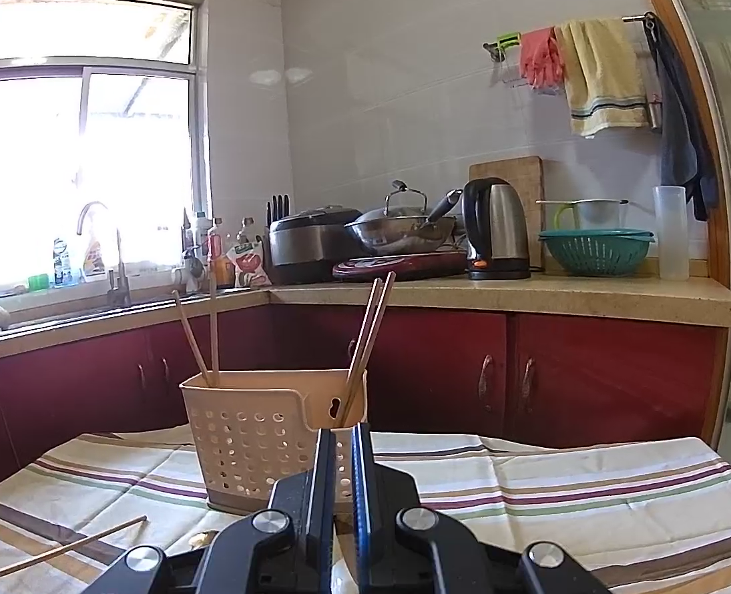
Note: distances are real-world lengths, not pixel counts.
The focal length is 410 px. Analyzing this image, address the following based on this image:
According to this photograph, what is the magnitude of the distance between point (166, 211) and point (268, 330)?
83.5 cm

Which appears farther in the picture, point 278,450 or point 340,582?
point 278,450

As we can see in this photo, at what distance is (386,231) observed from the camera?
1090mm

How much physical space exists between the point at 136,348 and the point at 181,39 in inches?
64.82

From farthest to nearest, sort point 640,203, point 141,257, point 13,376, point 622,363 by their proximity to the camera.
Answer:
point 141,257 > point 640,203 > point 13,376 > point 622,363

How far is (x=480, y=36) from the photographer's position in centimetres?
116.4

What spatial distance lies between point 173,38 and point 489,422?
2.103 metres

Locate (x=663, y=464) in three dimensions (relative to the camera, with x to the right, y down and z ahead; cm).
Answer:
(37.4, 19.2, 37.2)

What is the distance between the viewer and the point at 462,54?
1230 millimetres

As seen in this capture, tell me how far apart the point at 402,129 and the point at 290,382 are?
1.292 m

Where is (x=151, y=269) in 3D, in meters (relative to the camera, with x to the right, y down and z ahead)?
(-0.847, -0.124, 1.469)

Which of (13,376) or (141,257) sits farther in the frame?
(141,257)

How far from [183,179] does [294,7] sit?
3.768 feet

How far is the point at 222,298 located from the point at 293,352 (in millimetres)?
248

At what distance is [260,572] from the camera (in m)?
0.057

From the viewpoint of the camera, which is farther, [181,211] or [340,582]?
[181,211]

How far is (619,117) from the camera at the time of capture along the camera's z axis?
841 millimetres

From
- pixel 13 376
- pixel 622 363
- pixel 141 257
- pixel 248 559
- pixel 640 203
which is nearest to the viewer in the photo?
pixel 248 559

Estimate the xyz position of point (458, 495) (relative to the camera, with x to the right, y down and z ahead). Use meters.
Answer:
(0.102, 0.208, 0.390)

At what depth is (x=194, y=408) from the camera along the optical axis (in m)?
0.371

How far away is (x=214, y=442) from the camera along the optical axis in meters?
0.372

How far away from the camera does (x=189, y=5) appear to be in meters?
1.558

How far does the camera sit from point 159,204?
154.5 cm
